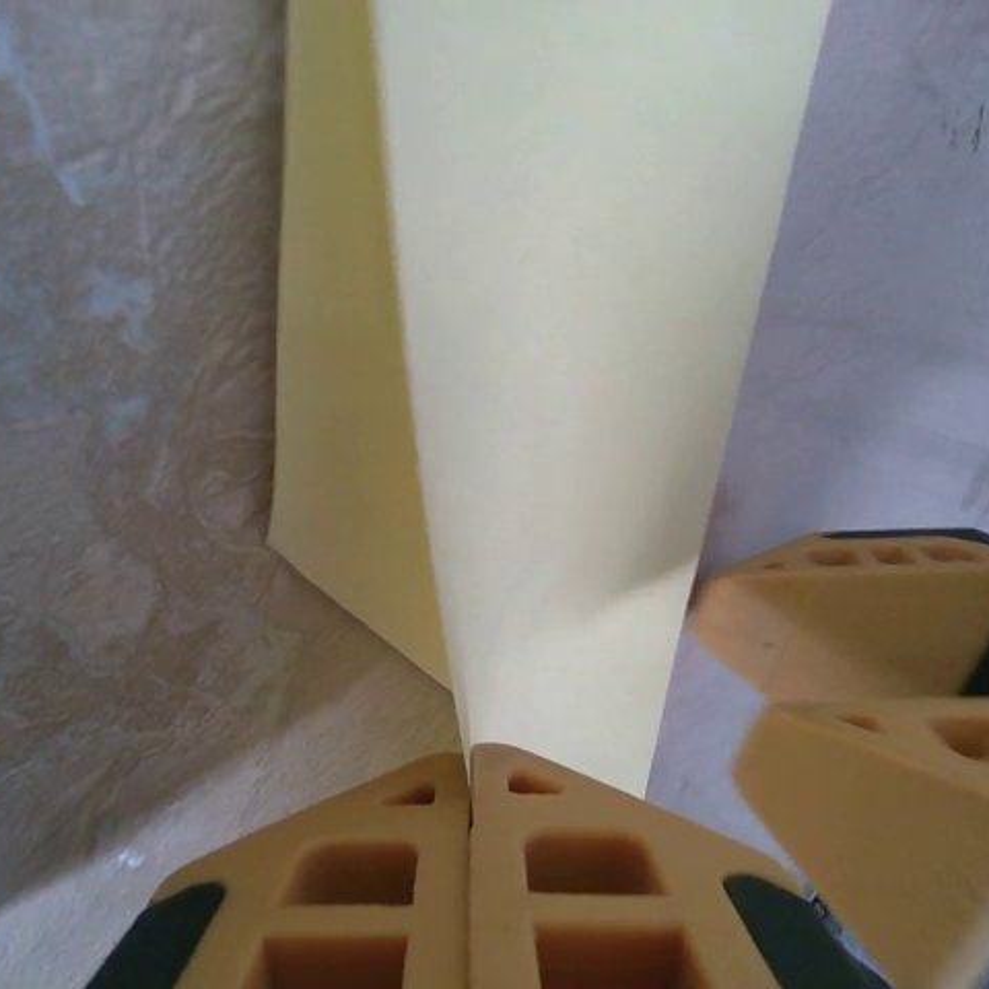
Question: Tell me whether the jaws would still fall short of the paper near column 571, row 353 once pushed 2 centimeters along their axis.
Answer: Yes.

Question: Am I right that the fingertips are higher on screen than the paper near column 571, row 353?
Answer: No.

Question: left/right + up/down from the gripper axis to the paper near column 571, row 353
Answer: Right by 1.4 centimeters; up by 4.0 centimeters.

